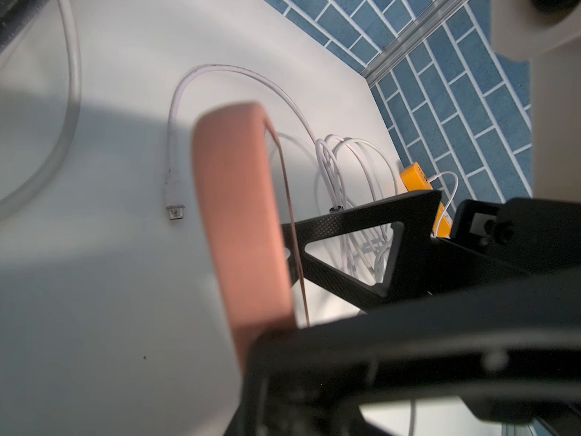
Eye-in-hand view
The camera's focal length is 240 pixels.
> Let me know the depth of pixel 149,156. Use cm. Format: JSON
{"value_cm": 15.4}
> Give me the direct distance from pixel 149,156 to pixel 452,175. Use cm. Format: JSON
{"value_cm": 58.3}
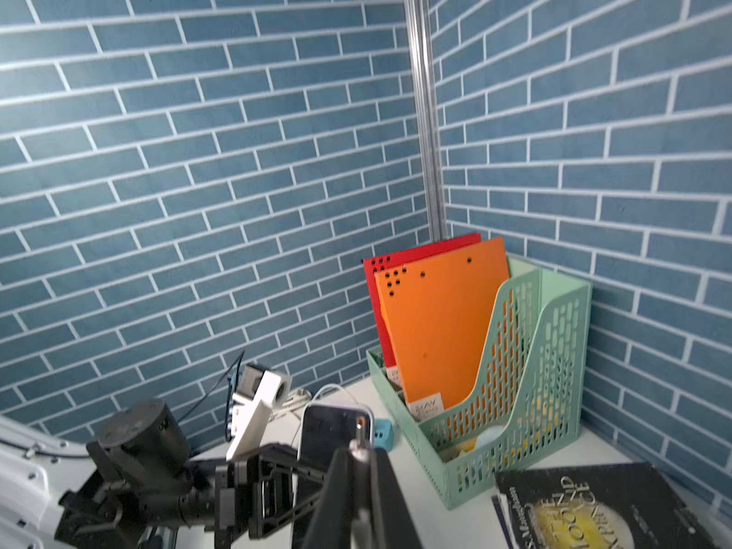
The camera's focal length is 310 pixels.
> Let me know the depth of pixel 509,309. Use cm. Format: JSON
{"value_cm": 51.2}
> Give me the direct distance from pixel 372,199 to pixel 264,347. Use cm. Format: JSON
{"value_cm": 41.3}
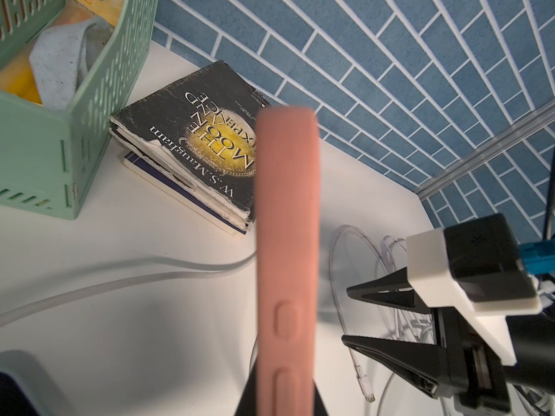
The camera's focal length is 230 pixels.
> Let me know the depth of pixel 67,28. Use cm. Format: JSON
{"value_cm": 19.6}
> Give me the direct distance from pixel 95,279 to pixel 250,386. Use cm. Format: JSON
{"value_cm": 15.6}
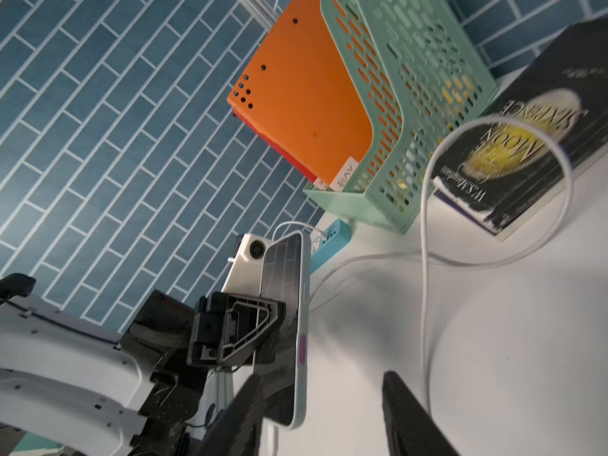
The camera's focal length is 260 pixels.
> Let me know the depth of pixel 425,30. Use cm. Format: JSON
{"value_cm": 34.6}
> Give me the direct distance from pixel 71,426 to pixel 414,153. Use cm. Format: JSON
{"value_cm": 56.3}
